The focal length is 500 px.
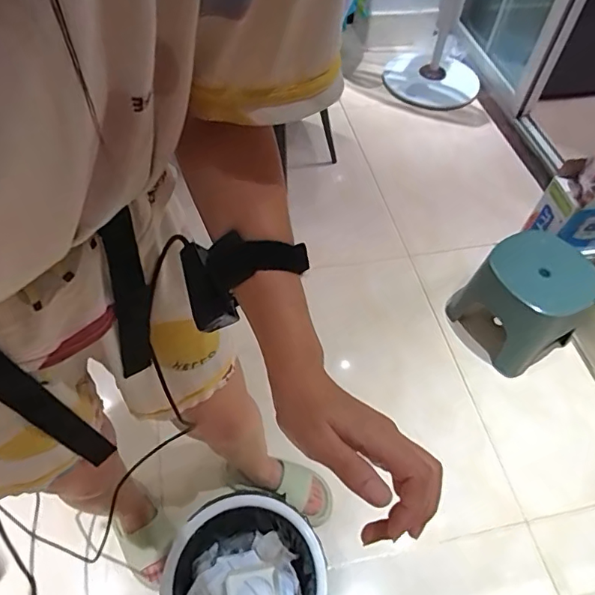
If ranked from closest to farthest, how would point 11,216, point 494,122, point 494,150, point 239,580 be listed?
point 11,216
point 239,580
point 494,150
point 494,122

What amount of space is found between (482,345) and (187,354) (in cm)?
105.8

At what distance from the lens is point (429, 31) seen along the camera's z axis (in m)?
2.369

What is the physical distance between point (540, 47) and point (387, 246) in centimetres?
107.8

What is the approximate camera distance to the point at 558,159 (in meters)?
1.900

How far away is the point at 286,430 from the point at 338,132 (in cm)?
175.1

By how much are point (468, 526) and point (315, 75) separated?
1169 mm

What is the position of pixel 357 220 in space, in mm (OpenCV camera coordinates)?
(215, -275, 1786)

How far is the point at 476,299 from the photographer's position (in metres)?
1.441

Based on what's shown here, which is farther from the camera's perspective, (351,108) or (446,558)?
(351,108)

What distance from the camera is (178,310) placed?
1.700 feet

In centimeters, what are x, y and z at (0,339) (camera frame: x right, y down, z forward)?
(-22.8, 3.2, 38.3)

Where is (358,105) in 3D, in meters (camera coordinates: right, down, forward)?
(0.249, -0.785, 2.041)

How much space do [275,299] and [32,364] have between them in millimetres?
227

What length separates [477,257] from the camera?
151.6cm

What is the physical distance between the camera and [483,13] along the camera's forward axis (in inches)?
88.07

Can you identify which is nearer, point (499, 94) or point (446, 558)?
point (446, 558)

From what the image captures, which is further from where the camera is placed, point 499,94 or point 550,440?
point 499,94

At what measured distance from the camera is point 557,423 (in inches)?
51.14

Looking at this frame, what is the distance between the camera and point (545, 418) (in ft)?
4.294

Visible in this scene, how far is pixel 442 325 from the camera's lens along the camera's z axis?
147.4cm

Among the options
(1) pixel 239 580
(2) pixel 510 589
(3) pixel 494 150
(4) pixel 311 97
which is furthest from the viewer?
(3) pixel 494 150

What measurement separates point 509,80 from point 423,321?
128.1 centimetres
